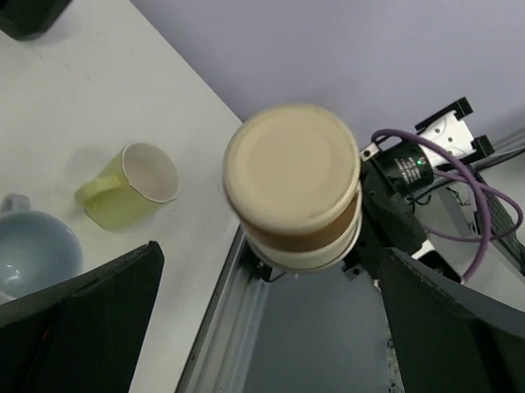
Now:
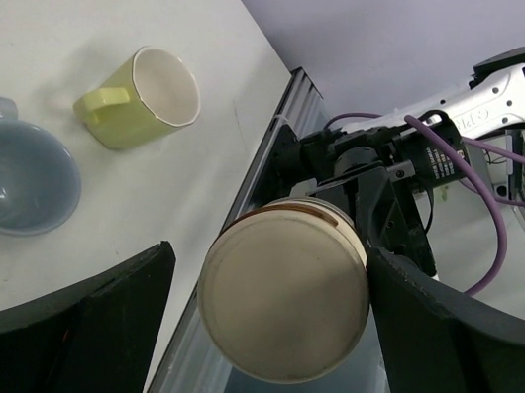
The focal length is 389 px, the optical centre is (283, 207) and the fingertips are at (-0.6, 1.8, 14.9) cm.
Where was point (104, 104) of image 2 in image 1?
[100, 190]
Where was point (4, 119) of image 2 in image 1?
[18, 210]
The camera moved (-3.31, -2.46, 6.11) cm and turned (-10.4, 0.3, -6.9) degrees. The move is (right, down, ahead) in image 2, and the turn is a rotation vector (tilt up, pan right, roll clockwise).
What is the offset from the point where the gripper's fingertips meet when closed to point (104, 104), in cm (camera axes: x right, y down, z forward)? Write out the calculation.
In image 1: (100, 190)
Lens distortion: small
Corrected for the turn = (100, 190) rotated by (10.4, -0.3, 6.9) degrees = (100, 95)
Shift in y = 95 - 104 = -9 px, too small to triangulate
Estimated depth ~ 33.8 cm
Right of the camera ~ -15.7 cm
Down from the camera ~ -9.0 cm
From the fingertips = (right, down, depth) - fingertips = (-15.7, -9.0, 33.8) - (-0.6, 1.8, 14.9) = (-15.1, -10.8, 18.9) cm
Is that point where the fingertips would close? no
